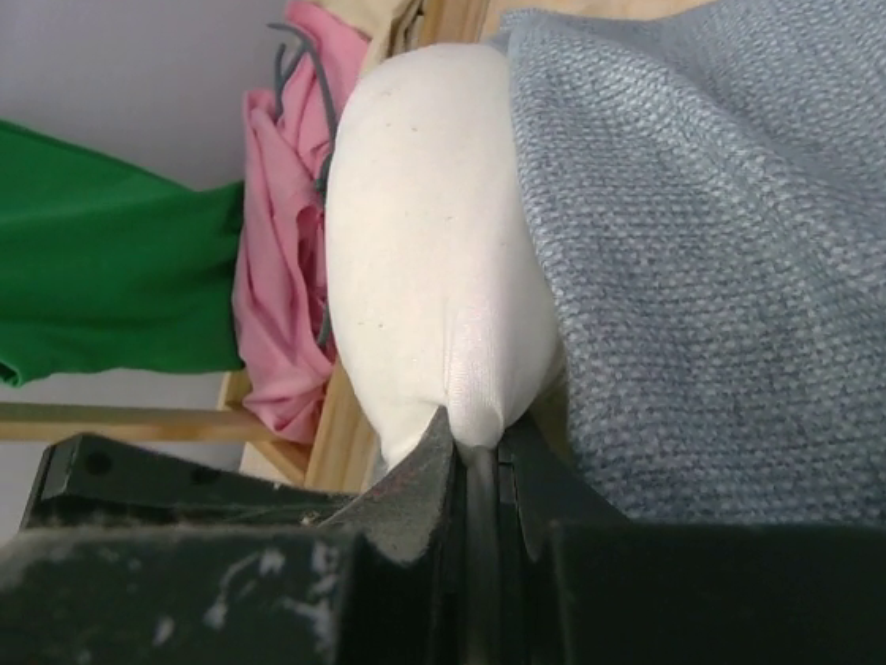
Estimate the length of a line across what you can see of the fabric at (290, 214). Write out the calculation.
True span ≈ 43.1 cm
Endpoints: (269, 428), (312, 6)
Apparent span = √((312 − 269)² + (428 − 6)²) = 424 px
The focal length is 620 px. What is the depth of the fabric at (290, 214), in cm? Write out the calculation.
Depth = focal length × true span / apparent span = 620 × 43.1 / 424 = 63.0 cm
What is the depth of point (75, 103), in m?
0.65
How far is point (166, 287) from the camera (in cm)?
55.5
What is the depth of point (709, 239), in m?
0.13
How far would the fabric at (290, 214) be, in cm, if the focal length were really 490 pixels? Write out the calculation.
Depth = focal length × true span / apparent span = 490 × 43.1 / 424 = 49.8 cm
